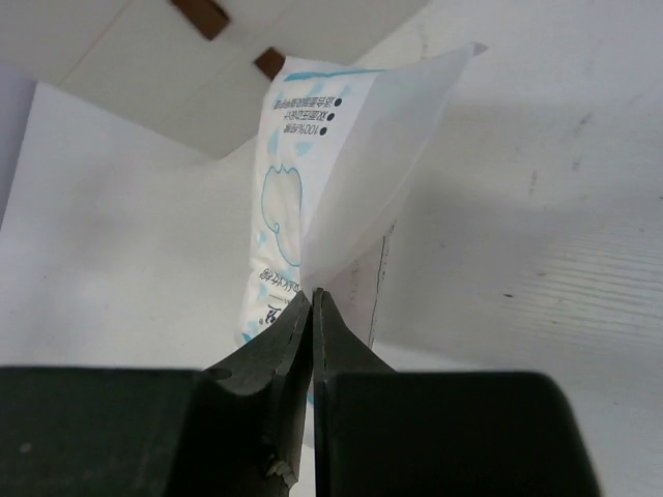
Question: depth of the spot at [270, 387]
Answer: 6.5 cm

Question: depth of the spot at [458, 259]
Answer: 25.9 cm

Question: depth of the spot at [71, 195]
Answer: 61.1 cm

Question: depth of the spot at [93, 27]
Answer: 25.8 cm

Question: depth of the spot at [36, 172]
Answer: 71.1 cm

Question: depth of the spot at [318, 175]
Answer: 15.7 cm

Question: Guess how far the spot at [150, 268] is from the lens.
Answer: 45.5 cm

